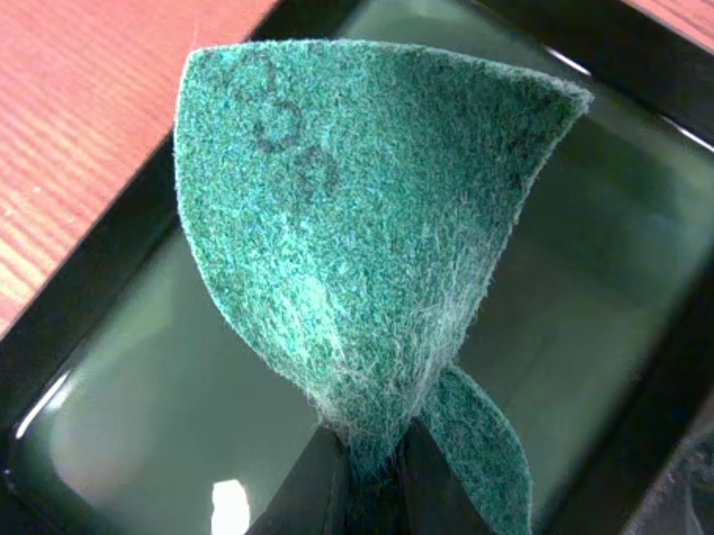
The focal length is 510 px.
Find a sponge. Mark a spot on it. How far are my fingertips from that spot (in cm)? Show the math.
Where the fingertips would meet: pixel (365, 445), depth ~ 9.5 cm
Sponge: pixel (362, 147), depth ~ 7.9 cm
Forward = object depth - fingertip depth = 7.9 - 9.5 = -1.6 cm
Right of the fingertips ~ 0.0 cm
Down from the fingertips ~ -5.2 cm
Distance = sqrt(forward**2 + right**2 + down**2) = sqrt((-1.6)**2 + 0.0**2 + (-5.2)**2) = 5.4 cm
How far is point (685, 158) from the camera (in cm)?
19.6
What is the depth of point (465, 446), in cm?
9.6
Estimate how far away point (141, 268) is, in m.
0.199
